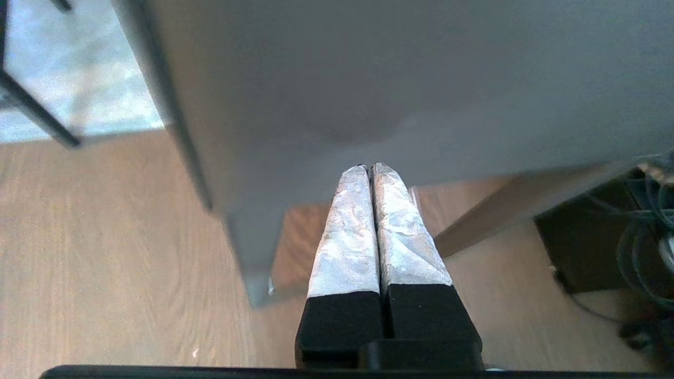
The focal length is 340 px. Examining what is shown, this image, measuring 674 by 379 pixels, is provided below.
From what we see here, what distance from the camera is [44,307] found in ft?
1.88

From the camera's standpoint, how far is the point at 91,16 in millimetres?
809

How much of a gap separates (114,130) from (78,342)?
407 mm

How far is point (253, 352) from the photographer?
2.061ft

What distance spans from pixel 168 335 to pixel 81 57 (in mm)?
641

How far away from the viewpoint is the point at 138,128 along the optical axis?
71.9cm

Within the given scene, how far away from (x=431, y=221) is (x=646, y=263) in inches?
15.36

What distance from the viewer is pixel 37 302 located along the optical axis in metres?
0.57

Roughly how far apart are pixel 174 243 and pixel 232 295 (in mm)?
149

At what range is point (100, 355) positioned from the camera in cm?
57.3

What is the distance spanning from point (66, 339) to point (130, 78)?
540 mm

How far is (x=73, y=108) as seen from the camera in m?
0.71

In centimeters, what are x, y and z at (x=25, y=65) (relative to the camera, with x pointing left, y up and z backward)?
(66.7, 27.7, -72.7)

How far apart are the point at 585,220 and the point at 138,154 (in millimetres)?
937

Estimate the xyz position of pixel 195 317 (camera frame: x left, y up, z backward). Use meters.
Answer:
(0.258, -0.222, -0.620)

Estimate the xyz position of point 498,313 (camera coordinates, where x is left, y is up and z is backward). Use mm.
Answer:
(-348, -257, -738)

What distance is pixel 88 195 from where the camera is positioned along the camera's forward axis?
655 mm

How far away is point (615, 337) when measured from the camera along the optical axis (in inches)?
29.81
